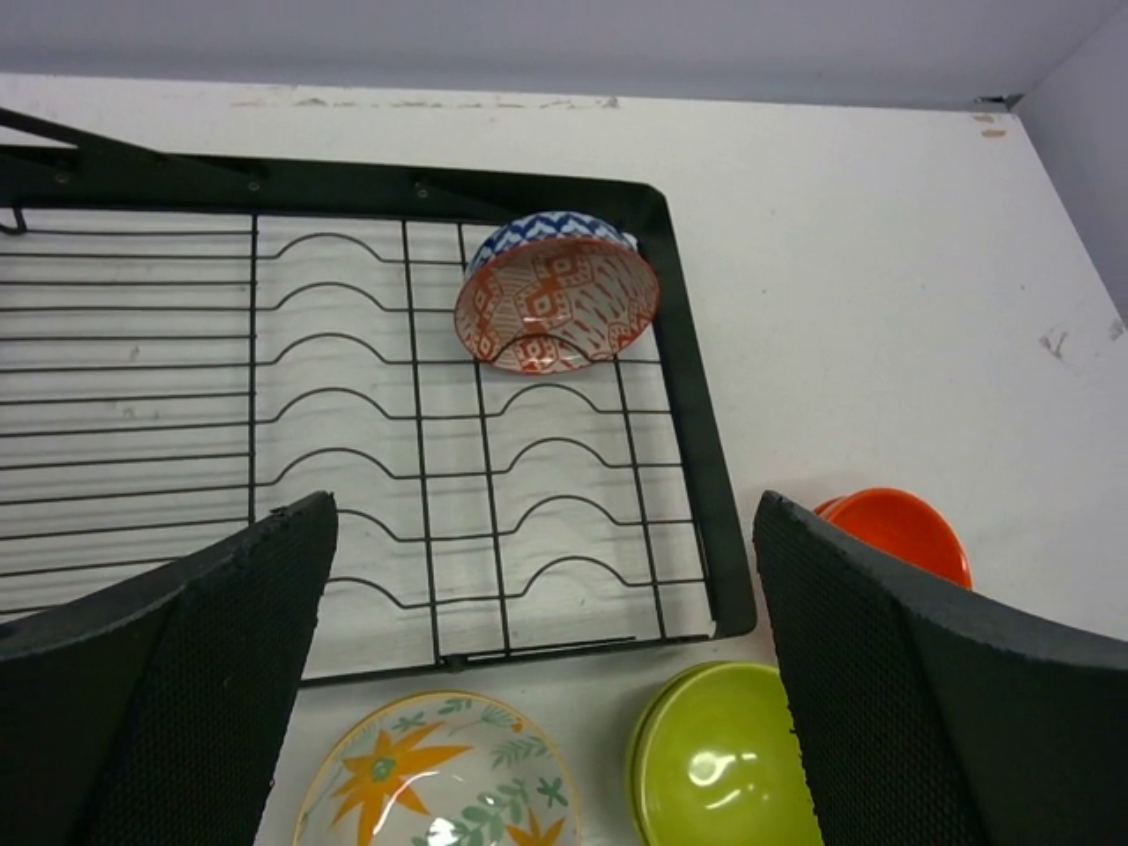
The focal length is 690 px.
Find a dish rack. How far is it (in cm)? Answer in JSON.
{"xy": [230, 342], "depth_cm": 39.1}
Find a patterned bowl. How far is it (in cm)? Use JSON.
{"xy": [557, 295], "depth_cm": 42.2}
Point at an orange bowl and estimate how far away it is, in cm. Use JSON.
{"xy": [894, 520], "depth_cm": 41.2}
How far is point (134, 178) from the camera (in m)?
0.38
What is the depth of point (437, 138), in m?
0.50
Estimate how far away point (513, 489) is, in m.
0.40
